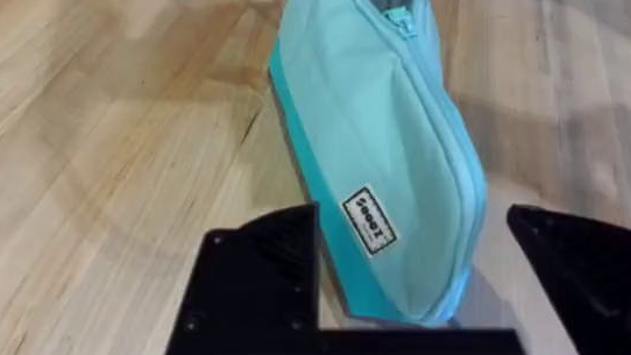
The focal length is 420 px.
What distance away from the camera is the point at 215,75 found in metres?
0.317

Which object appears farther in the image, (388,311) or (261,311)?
(388,311)

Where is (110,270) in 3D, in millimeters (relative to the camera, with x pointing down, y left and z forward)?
(50, 110, 228)

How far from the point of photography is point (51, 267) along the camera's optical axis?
0.735 feet

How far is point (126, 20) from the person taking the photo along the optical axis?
335mm

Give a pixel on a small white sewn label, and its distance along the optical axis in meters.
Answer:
[369,221], 0.216 meters

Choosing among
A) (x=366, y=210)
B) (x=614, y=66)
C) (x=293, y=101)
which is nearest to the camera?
(x=366, y=210)

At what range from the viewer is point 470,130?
0.325 meters

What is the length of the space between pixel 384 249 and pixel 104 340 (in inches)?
5.71

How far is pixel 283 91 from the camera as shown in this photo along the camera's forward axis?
289mm

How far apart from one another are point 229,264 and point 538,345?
19.4cm

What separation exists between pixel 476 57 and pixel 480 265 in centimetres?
20.1

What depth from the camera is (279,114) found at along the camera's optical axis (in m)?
0.304

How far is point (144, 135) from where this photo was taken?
0.278 metres

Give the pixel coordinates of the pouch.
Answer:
(387, 164)

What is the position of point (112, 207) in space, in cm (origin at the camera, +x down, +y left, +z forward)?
(1.8, 11.8, 24.7)

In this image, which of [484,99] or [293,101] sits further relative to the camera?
[484,99]

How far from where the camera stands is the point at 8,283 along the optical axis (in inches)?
8.52

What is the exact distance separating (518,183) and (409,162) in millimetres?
139
